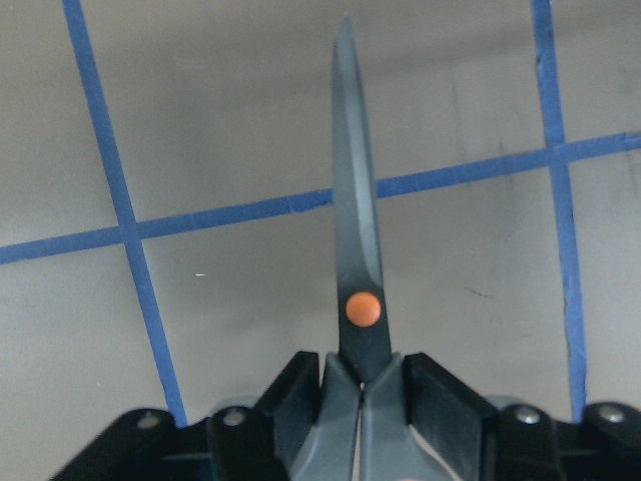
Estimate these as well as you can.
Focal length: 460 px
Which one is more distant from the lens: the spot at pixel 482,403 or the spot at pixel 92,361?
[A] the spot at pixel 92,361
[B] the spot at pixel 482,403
[A] the spot at pixel 92,361
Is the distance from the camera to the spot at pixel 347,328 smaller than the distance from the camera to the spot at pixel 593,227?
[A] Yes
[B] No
[A] Yes
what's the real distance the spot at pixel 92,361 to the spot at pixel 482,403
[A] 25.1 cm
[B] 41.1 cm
[A] 25.1 cm
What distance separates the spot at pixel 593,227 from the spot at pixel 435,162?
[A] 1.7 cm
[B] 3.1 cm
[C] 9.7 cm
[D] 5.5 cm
[C] 9.7 cm
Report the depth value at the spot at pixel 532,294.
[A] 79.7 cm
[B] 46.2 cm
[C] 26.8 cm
[C] 26.8 cm
